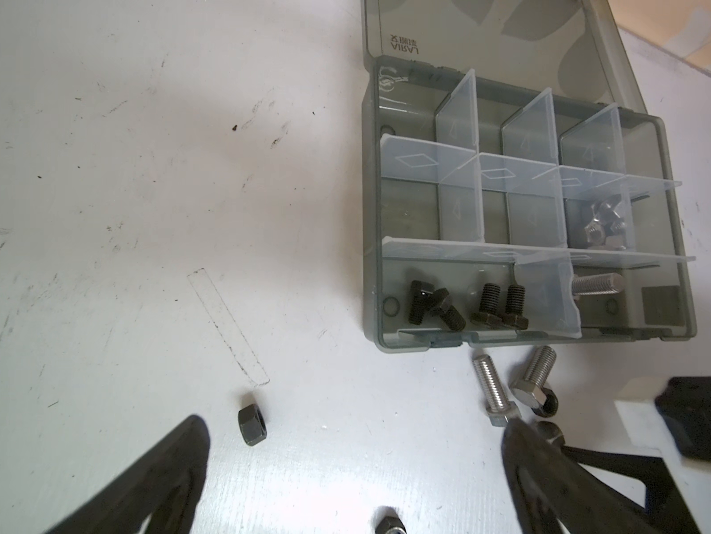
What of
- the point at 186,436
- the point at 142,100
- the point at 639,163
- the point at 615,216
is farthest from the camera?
the point at 639,163

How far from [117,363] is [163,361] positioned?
0.087 ft

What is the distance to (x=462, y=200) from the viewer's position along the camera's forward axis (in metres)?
0.233

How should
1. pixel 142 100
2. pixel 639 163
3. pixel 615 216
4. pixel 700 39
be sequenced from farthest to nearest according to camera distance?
1. pixel 700 39
2. pixel 639 163
3. pixel 615 216
4. pixel 142 100

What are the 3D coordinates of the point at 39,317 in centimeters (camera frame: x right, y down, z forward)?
(-19.6, 3.0, 18.5)

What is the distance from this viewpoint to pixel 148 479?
70 millimetres

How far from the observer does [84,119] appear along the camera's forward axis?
8.12 inches

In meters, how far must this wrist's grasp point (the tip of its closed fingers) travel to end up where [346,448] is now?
0.146

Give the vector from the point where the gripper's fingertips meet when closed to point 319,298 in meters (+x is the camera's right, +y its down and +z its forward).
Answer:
(-0.028, -0.027, 0.135)

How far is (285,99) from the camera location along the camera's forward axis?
246mm

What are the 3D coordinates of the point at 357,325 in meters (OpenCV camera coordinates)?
(0.002, 0.044, 0.235)

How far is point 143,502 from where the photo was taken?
68 mm

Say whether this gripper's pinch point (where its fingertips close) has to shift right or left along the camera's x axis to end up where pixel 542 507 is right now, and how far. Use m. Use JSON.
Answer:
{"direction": "right", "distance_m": 0.050}

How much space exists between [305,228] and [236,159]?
0.072m

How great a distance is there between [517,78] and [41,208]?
1.379ft

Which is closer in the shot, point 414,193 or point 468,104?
point 468,104

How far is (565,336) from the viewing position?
22.8 centimetres

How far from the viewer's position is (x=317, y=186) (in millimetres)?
243

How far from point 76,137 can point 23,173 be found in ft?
0.122

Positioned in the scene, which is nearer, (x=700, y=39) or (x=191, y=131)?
(x=191, y=131)

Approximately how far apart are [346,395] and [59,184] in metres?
0.239

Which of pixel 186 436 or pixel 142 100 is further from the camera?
pixel 142 100

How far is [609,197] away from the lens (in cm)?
27.4

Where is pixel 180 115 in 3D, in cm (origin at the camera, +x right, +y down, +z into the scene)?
(-13.1, -10.6, 22.3)

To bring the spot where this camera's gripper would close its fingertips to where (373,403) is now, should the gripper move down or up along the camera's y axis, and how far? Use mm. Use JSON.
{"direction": "down", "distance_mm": 49}

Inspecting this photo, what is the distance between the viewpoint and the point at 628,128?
0.295 m

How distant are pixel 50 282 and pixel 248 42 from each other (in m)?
0.217
